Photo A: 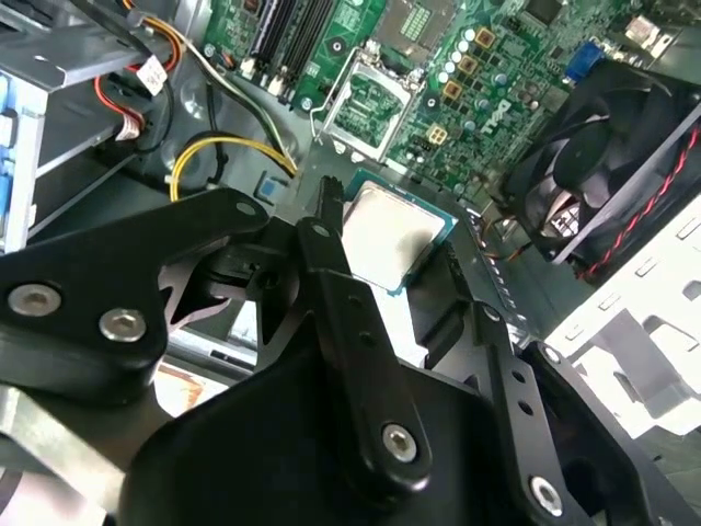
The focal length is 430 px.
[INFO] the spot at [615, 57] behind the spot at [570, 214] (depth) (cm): 6.2
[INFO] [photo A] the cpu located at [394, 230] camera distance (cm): 14.4
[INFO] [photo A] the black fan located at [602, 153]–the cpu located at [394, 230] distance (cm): 13.4
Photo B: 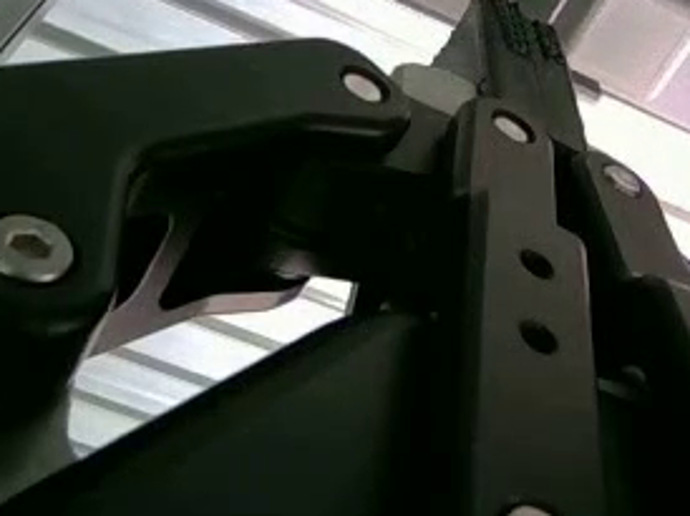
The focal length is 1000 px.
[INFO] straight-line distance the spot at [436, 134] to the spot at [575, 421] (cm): 5.3
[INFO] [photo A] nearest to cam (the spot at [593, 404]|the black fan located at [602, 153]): spot at [593, 404]
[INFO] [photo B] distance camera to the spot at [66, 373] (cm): 7.9
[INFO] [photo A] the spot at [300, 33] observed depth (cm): 28.0
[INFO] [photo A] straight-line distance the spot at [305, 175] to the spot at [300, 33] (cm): 10.6
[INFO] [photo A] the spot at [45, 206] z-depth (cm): 22.1
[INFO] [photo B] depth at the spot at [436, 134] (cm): 12.3
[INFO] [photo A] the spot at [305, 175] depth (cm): 24.6
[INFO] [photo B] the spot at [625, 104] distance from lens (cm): 40.2
